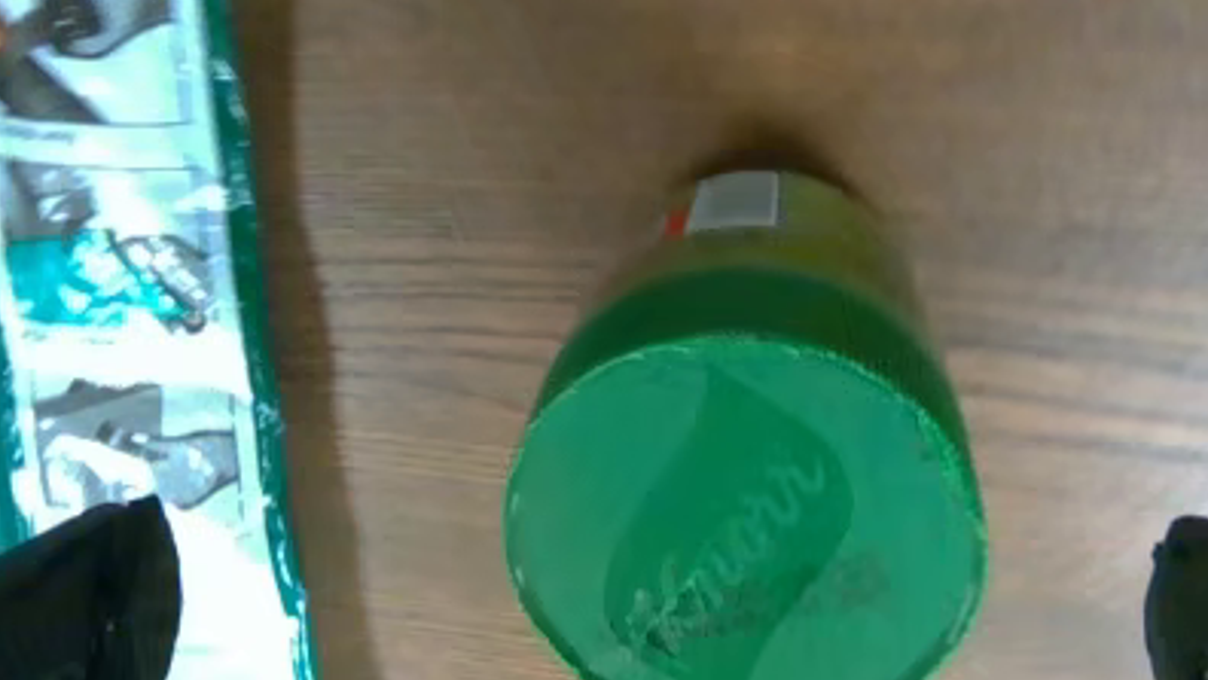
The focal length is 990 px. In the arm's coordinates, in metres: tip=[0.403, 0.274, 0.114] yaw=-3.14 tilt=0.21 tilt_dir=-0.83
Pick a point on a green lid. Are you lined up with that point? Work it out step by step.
Green lid: at (745, 526)
Where the gripper would land: (678, 402)
Gap right in the picture ~ 0.010 m
Gap up in the picture ~ -0.017 m
Picture right, in the arm's axes = (cos(yaw), sin(yaw)) = (cos(-3.14), sin(-3.14)) = (-1.000, -0.002)
Picture up, in the arm's axes = (-sin(yaw), cos(yaw)) = (0.002, -1.000)
Move = gap right * picture right + gap up * picture up = 0.010 * (-1.000, -0.002) + (-0.017) * (0.002, -1.000) = (-0.010, 0.017) m
Goal = tip + move = (0.403, 0.274) + (-0.010, 0.017) = (0.393, 0.291) m
Length of the move = sqrt((-0.010)**2 + 0.017**2) = 0.01972 m
Lined up (within 0.02 m)? 0.01972 < 0.02, so yes
